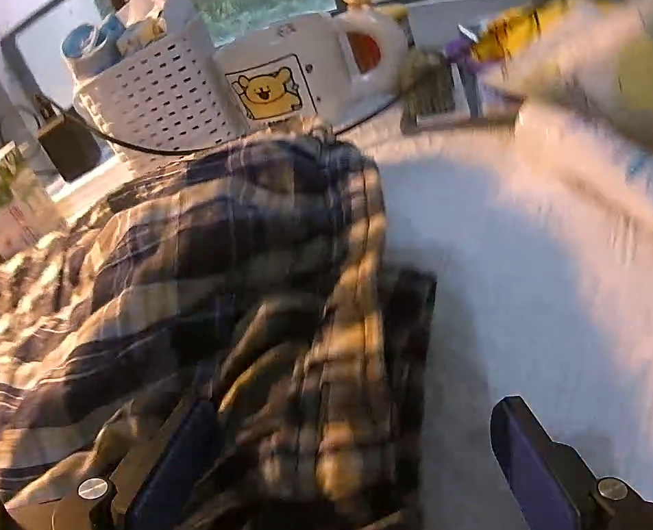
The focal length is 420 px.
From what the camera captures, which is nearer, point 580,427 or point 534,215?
point 580,427

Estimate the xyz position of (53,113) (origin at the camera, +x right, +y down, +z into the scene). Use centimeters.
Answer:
(-27.2, -15.3, 33.5)

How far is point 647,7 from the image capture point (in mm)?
107

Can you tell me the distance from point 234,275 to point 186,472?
0.06 m

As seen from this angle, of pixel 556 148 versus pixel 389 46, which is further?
pixel 389 46

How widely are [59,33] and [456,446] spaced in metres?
2.18

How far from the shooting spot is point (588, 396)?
0.12 metres

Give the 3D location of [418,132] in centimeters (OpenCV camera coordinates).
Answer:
(5.9, -8.7, 26.2)

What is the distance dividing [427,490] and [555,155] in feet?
0.55

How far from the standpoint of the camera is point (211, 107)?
0.936ft

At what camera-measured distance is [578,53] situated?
0.471 feet

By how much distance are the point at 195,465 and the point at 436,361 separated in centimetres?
9.2

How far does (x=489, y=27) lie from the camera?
0.776 ft

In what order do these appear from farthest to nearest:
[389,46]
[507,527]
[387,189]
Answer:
[389,46] → [387,189] → [507,527]

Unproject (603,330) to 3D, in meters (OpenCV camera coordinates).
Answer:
(0.102, 0.023, 0.130)

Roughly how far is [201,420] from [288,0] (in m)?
2.01

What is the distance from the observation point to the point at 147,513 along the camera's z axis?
0.07 m

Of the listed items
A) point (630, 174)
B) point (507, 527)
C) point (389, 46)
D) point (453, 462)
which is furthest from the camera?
point (389, 46)

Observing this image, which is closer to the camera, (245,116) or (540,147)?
(540,147)

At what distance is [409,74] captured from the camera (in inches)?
9.79

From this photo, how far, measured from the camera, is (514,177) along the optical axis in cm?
20.3

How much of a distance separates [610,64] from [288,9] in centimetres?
193.1

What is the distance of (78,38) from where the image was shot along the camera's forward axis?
230 millimetres
